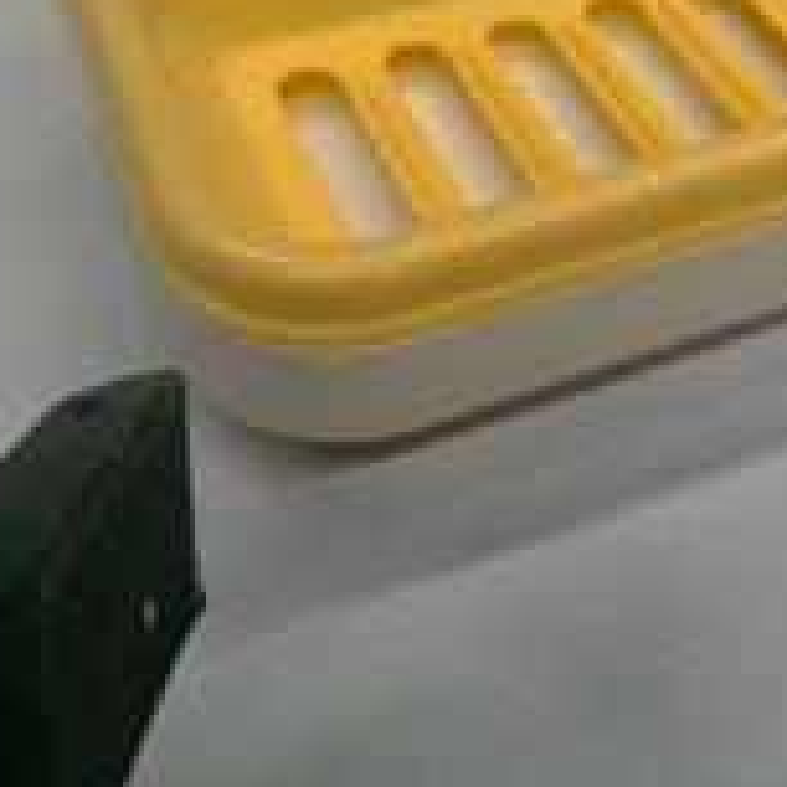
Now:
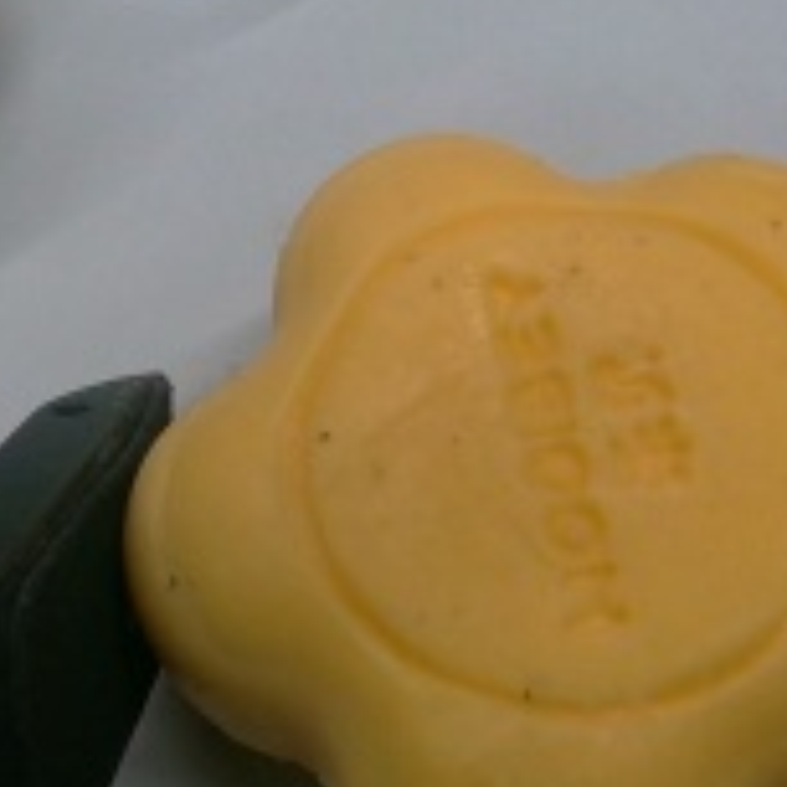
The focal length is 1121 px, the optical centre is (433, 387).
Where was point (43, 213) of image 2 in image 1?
out of view
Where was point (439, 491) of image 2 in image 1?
out of view
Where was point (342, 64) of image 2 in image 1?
out of view
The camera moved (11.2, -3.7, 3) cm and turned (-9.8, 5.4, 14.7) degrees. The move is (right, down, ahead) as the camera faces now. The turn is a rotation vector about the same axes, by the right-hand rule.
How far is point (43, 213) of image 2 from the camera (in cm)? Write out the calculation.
Same point in image 1: out of view, so can't triangulate
Depth by eye ≈ 12.9 cm
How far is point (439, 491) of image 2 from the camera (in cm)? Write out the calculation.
Same point in image 1: out of view, so can't triangulate
Depth by eye ≈ 6.6 cm
